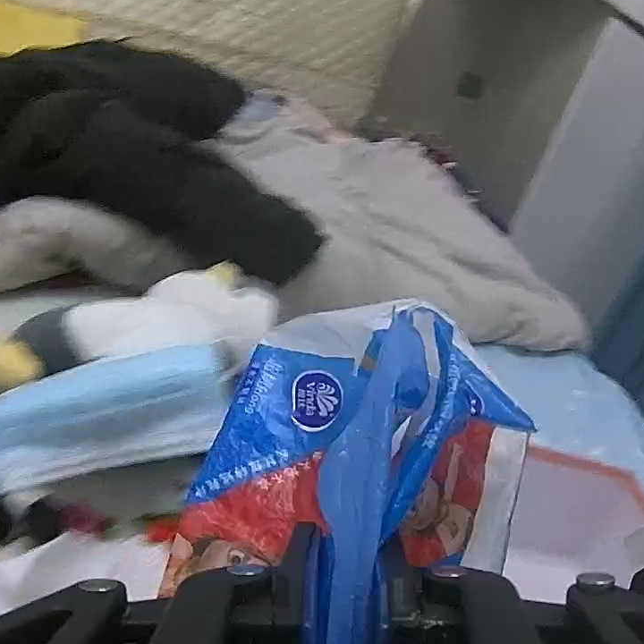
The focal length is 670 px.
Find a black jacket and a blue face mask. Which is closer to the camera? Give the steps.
Black jacket: at (103, 122), depth ≈ 68.3 cm
Blue face mask: at (157, 405), depth ≈ 45.1 cm
Comparison: 45.1 < 68.3
Closer: blue face mask
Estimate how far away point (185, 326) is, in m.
0.558
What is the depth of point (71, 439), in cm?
43.6
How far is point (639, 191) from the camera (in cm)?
222.6
